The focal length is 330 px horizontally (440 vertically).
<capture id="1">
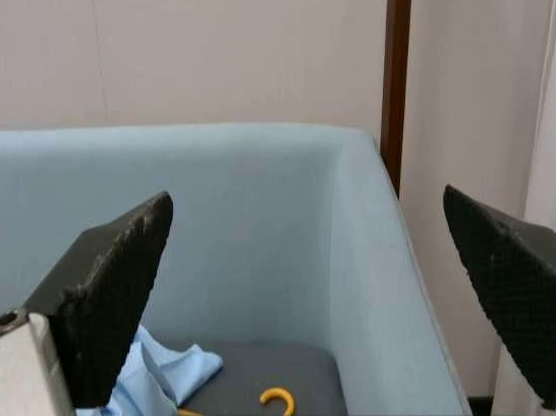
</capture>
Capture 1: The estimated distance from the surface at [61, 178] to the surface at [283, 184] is 16.0 in.
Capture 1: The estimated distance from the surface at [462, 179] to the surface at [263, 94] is 19.8 in.
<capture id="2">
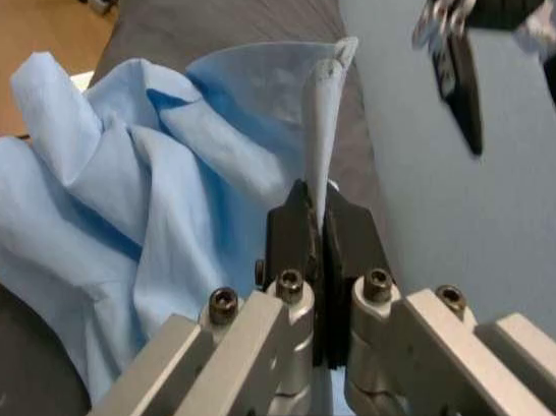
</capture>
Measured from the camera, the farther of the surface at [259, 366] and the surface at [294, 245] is the surface at [294, 245].
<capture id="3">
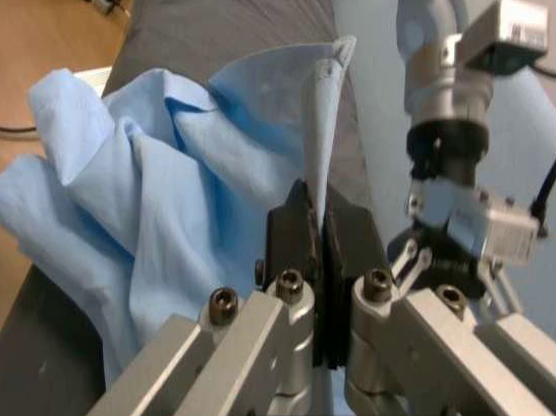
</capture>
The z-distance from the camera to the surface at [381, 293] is 3.4 in.
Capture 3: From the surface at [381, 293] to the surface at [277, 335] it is 1.2 in.
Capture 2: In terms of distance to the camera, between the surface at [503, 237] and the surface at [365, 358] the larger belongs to the surface at [503, 237].
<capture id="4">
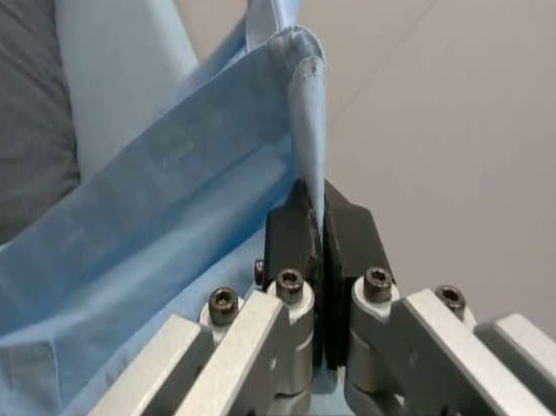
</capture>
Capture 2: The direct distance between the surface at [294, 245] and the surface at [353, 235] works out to 0.8 in.
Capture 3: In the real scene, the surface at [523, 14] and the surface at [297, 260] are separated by 8.4 in, point to point.
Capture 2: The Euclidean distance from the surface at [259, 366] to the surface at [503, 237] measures 25.1 in.
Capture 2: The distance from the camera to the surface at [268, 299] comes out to 3.2 in.
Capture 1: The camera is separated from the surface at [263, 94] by 32.2 in.
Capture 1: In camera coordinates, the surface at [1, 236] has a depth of 24.6 in.
